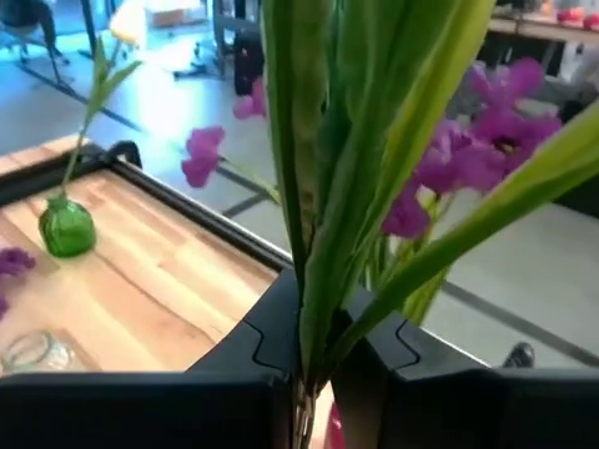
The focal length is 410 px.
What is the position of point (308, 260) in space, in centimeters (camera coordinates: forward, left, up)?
(8.1, -0.2, -0.7)

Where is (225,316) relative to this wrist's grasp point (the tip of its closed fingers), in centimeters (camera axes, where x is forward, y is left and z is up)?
(36.0, 9.2, -8.9)

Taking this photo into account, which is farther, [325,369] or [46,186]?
[46,186]

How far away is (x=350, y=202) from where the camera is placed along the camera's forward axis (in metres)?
0.074

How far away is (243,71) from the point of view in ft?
11.135

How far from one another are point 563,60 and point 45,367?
3.357 m

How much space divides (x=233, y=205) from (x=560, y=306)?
155.0 cm

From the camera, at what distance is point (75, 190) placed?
664mm

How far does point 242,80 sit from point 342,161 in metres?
3.627

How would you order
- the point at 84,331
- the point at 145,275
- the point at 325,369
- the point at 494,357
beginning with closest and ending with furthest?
the point at 325,369
the point at 84,331
the point at 145,275
the point at 494,357

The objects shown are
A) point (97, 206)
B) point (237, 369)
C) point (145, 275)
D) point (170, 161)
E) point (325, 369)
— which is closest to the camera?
point (237, 369)

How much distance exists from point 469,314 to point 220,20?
3.340m

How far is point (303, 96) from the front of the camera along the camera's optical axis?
0.071 meters

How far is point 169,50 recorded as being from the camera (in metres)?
4.276

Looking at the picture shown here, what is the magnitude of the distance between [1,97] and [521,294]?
3.970 meters

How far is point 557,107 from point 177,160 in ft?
7.517

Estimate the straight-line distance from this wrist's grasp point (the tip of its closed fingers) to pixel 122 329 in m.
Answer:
0.402

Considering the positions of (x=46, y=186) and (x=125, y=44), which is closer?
(x=125, y=44)

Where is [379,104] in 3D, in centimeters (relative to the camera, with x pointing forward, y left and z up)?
(6.6, -1.3, 2.0)

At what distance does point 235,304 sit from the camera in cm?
48.5

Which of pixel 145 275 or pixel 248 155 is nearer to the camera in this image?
pixel 145 275

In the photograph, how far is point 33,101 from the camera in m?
3.193

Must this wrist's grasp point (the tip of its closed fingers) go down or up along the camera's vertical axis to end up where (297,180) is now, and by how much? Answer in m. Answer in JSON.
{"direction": "up", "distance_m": 0.026}

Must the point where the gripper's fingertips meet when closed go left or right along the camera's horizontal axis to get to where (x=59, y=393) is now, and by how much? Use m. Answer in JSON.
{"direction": "left", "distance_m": 0.026}

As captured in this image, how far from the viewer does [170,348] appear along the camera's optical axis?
1.403ft

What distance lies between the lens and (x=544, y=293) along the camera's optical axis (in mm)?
1771

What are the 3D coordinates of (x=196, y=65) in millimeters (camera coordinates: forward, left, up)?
(3961, 1026, 1581)
